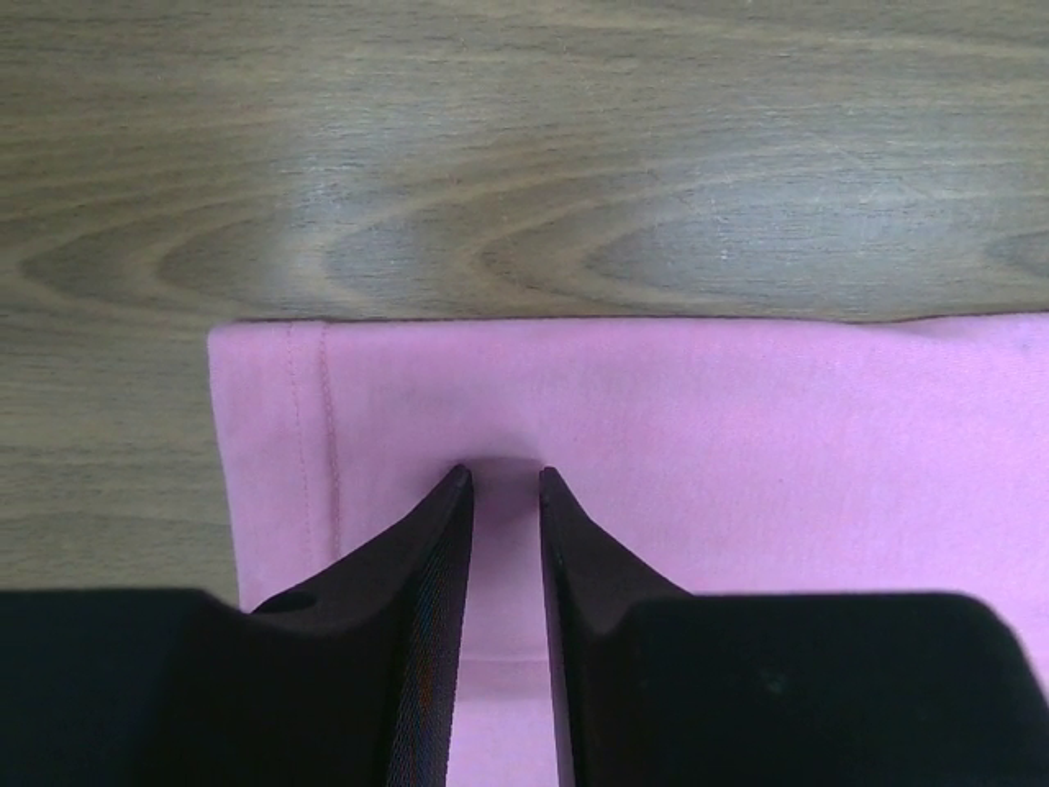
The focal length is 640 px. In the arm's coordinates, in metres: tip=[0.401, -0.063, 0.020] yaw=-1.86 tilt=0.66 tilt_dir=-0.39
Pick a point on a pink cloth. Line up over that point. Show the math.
Pink cloth: at (762, 458)
Spot straight below the gripper: (500, 476)
Offset right in the picture ≈ 0.064 m
Offset up in the picture ≈ 0.003 m
Picture right, in the arm's axes = (cos(yaw), sin(yaw)) = (cos(-1.86), sin(-1.86)) = (-0.285, -0.958)
Picture up, in the arm's axes = (-sin(yaw), cos(yaw)) = (0.958, -0.285)
Move = offset right × picture right + offset up × picture up = 0.064 × (-0.285, -0.958) + 0.003 × (0.958, -0.285) = (-0.015, -0.062) m
Target = tip + move = (0.401, -0.063) + (-0.015, -0.062) = (0.386, -0.125) m
Distance to move = √((-0.015)² + (-0.062)²) = 0.064 m
Already lined up (within 0.02 m)? 0.064 ≥ 0.02, so no
